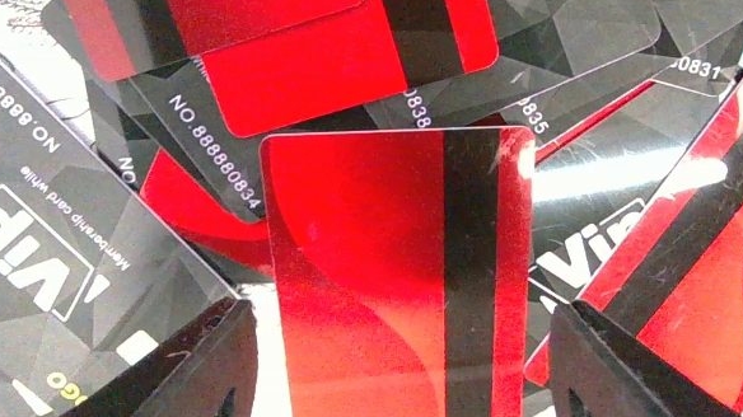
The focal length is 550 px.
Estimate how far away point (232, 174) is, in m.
0.112
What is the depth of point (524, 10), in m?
0.103
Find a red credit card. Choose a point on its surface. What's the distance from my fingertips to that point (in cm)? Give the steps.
Where the fingertips would meet: at (406, 329), depth ≈ 9.5 cm
Red credit card: at (398, 220), depth ≈ 11.4 cm
Forward = object depth − fingertip depth = 11.4 − 9.5 = 1.9 cm
Right of the fingertips ≈ -0.1 cm
Down from the fingertips ≈ -1.6 cm
Distance = √(forward² + right² + down²) = √(1.9² + (-0.1)² + (-1.6)²) = 2.5 cm
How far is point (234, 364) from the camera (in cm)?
8.6
